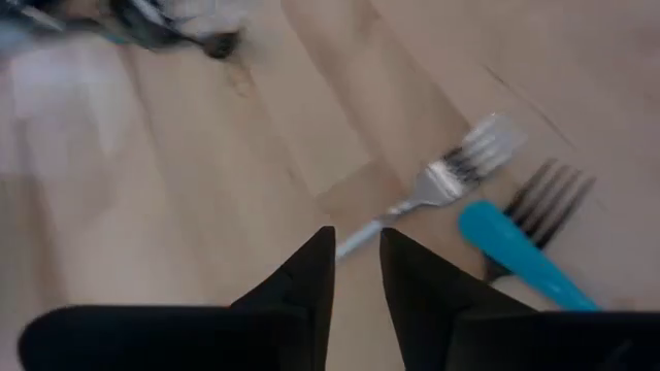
**Question:** For alignment with the silver fork seen at x=443, y=181, is a rightward move of the end effector required? Answer yes or no.
**Answer:** Yes

**Question:** remaining fingertip advance to the silver fork seen at x=443, y=181? Use a full sentence.
**Answer:** Ignoring sideways offset, the silver fork seen at x=443, y=181 is ahead of the fingertips along the approach axis by 0.066 meters.

**Question:** So is the blue-handled fork seen at x=521, y=262 left of the fingers, or right of them? Use a full sentence.
**Answer:** With the gripper as reference, the blue-handled fork seen at x=521, y=262 sits to the right.

